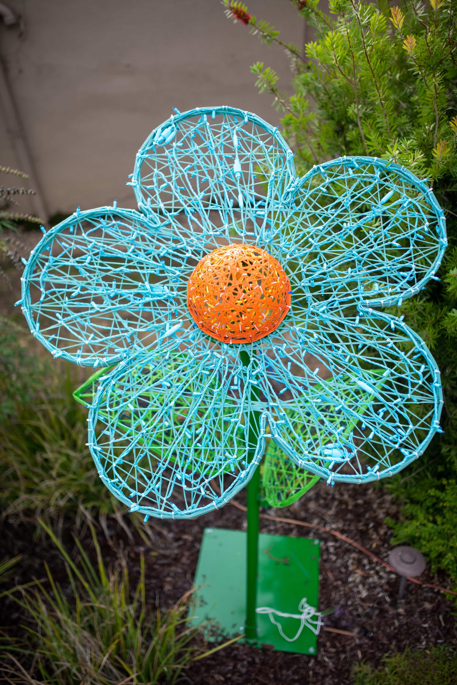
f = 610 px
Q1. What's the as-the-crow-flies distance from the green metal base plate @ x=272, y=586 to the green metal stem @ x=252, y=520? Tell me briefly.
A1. roughly 0.45 meters

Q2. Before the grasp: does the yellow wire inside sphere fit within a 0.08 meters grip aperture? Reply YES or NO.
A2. NO.

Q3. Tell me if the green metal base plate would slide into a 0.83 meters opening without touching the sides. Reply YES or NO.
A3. YES.

